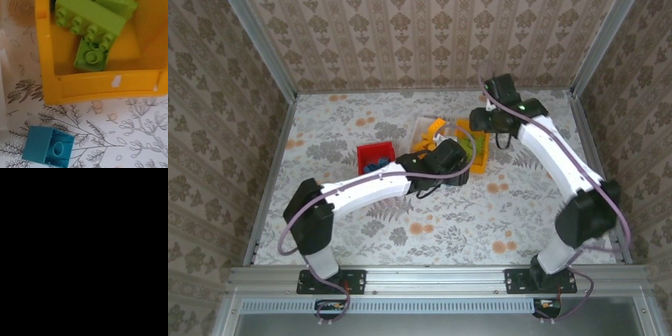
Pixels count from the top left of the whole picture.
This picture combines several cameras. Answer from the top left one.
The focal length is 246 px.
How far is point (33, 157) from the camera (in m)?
0.208
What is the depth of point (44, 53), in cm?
18.4
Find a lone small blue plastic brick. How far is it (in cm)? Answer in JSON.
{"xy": [48, 146], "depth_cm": 20.3}
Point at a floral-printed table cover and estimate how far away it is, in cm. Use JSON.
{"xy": [152, 165], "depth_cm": 24.9}
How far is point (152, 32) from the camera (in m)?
0.237
